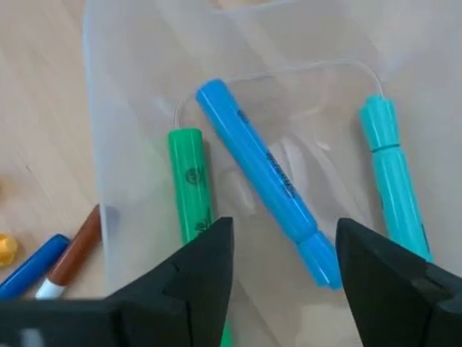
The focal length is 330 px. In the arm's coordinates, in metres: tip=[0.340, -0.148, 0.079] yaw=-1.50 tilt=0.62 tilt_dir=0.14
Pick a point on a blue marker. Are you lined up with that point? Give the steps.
Blue marker: at (258, 180)
Going straight down, the gripper lands at: (278, 254)
Offset right in the image ≈ -0.010 m
Offset up in the image ≈ 0.033 m
Image right, in the arm's axes = (cos(yaw), sin(yaw)) = (cos(-1.50), sin(-1.50)) = (0.071, -0.997)
Image up, in the arm's axes = (-sin(yaw), cos(yaw)) = (0.997, 0.071)
Move = offset right · image right + offset up · image up = -0.010 · (0.071, -0.997) + 0.033 · (0.997, 0.071) = (0.032, 0.012) m
New position = tip + move = (0.340, -0.148) + (0.032, 0.012) = (0.372, -0.136) m
Length of the move = √(0.032² + 0.012²) = 0.034 m
Lined up (within 0.02 m)? 0.034 ≥ 0.02, so no
